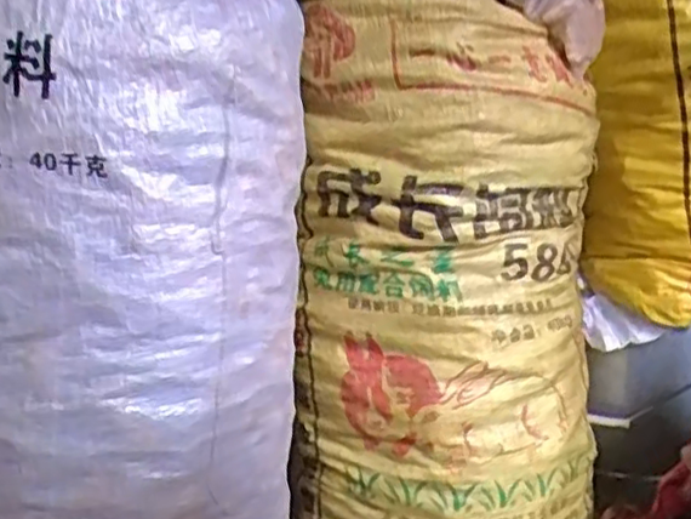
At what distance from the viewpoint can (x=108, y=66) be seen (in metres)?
0.590

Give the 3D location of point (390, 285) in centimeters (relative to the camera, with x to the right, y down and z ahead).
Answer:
(4.6, 2.7, 82.1)

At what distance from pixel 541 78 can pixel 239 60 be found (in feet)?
1.054

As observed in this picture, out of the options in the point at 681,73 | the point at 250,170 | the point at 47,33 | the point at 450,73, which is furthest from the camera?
the point at 681,73

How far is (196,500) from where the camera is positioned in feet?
2.190

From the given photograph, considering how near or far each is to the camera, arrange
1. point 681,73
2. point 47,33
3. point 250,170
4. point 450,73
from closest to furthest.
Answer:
point 47,33, point 250,170, point 450,73, point 681,73

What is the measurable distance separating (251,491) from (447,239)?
30.7 centimetres

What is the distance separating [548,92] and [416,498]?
1.433 ft

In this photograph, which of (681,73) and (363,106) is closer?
(363,106)

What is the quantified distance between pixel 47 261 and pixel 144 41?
6.87 inches

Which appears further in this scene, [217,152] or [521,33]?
[521,33]

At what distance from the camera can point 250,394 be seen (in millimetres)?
684

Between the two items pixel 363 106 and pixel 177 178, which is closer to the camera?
pixel 177 178

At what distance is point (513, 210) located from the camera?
81.3cm

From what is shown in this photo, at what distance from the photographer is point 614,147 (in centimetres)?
99.9

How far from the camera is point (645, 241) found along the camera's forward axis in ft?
3.338

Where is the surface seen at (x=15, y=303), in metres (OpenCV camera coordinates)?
(-0.247, 0.033, 0.613)

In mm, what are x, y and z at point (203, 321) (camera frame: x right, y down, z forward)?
(-113, 50, 644)

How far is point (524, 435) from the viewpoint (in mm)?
848

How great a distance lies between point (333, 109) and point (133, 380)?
1.109 feet

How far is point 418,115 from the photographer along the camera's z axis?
76.2cm

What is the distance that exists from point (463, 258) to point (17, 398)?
433 mm

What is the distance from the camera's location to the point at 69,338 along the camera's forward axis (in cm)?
61.5
